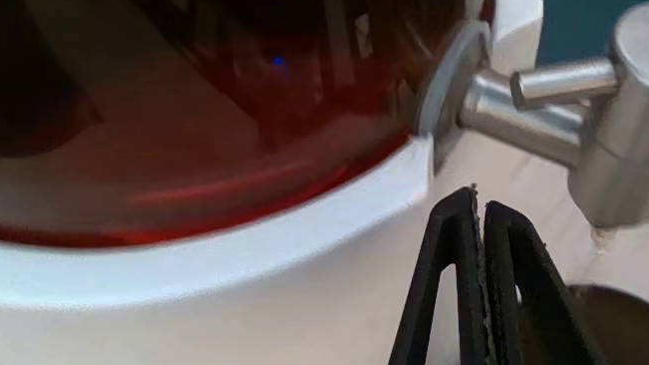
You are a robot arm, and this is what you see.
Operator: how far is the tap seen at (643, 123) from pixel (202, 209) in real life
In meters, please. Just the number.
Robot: 0.090
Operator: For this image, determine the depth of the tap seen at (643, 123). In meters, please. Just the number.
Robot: 0.122
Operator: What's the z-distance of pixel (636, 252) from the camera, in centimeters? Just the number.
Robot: 39.0
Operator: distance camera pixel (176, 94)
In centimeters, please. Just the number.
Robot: 12.0
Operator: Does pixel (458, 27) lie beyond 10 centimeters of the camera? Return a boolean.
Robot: true
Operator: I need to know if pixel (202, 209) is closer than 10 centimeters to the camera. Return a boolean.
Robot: false
